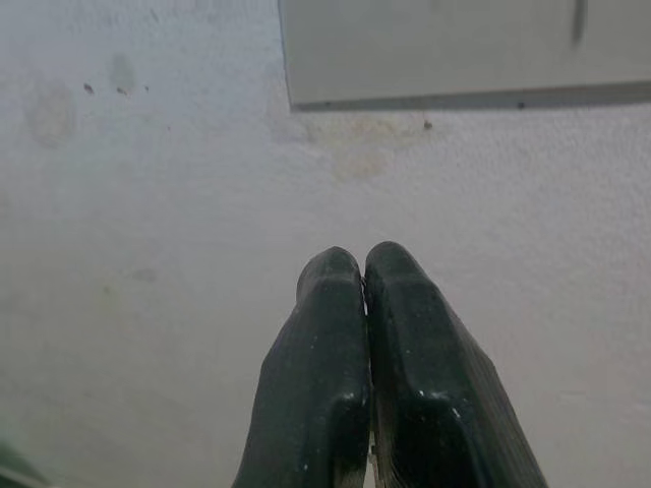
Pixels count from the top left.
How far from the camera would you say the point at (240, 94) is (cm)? 27.9
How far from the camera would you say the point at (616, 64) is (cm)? 19.9
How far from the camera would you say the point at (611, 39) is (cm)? 19.5
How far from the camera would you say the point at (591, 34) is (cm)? 19.6
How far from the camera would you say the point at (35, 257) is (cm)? 45.3
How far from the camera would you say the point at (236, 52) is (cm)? 26.6
